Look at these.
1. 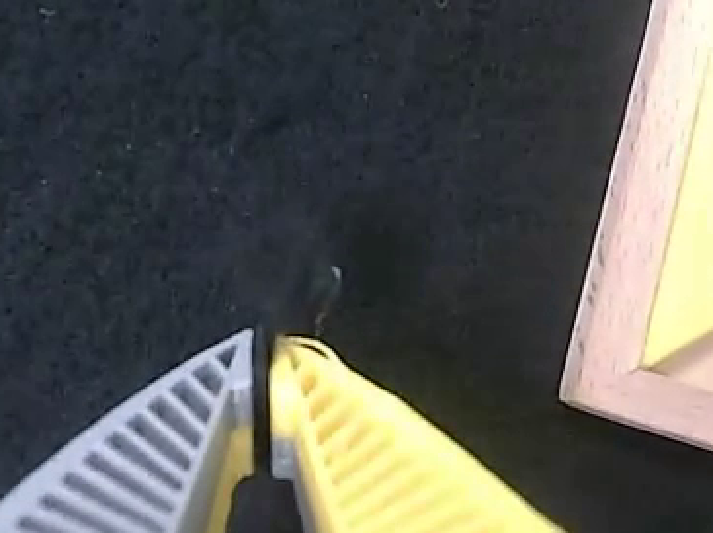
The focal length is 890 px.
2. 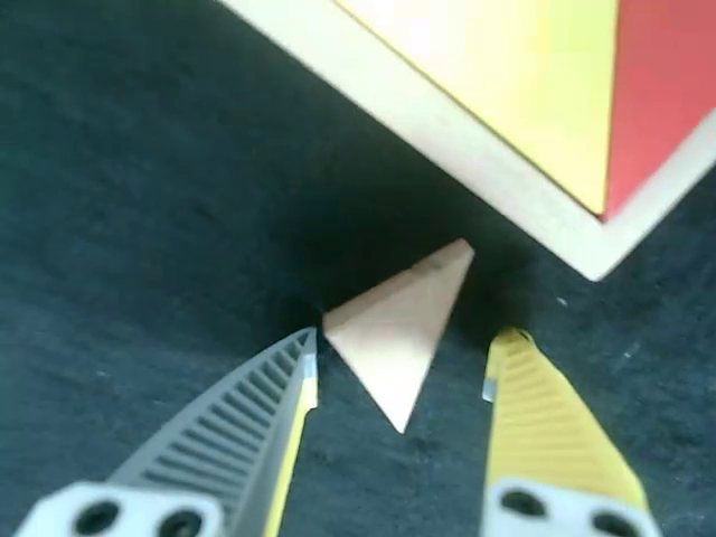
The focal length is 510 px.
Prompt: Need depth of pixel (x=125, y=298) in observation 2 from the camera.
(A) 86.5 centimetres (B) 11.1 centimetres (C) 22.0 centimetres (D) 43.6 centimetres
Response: (B)

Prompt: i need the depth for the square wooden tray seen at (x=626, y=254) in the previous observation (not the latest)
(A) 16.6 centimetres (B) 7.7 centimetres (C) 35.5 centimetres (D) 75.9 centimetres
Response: (A)

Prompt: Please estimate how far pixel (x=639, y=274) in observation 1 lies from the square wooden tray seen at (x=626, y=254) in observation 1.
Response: 0.4 centimetres

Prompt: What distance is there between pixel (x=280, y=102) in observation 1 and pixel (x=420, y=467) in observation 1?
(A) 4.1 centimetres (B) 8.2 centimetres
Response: (B)

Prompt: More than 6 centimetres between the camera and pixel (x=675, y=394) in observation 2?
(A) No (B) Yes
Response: (B)

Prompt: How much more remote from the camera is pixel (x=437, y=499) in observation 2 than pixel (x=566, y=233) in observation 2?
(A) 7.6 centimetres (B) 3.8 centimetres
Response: (B)

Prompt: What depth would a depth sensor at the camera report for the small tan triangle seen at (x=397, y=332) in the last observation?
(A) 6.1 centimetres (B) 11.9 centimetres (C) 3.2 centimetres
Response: (B)

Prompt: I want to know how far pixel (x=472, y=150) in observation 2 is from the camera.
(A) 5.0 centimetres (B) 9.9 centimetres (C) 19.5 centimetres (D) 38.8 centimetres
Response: (B)

